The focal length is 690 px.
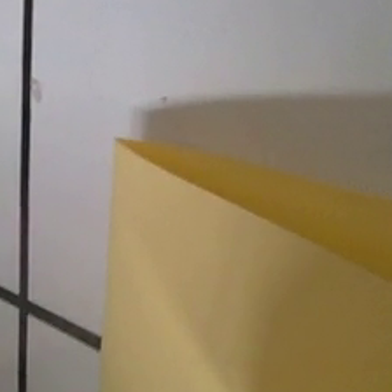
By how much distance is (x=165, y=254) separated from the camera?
140mm

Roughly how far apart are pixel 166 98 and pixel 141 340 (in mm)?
52

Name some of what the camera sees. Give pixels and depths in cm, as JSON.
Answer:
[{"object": "paper", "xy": [358, 364], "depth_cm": 11.5}]

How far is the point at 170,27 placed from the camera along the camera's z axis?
0.437ft

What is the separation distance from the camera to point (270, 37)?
11.9cm

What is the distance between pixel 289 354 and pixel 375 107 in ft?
0.146

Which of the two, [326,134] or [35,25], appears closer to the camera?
[326,134]

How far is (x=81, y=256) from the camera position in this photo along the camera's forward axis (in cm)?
15.8

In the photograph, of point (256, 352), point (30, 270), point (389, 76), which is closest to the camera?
point (389, 76)

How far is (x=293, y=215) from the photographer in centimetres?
12.0

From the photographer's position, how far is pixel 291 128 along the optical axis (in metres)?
0.119

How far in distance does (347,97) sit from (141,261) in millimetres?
56

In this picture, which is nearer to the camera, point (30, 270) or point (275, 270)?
point (275, 270)

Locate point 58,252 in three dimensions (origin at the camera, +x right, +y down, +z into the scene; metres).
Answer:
(-0.033, 0.014, 0.164)

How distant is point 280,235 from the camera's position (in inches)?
4.77

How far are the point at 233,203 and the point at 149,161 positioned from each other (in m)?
0.021

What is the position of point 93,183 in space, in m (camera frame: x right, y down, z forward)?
(-0.023, -0.003, 0.153)

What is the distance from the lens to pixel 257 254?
0.125 metres
